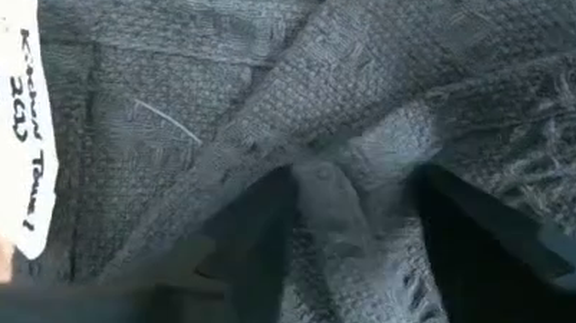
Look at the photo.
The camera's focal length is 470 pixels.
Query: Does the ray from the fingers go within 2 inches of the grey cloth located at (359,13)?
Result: Yes.
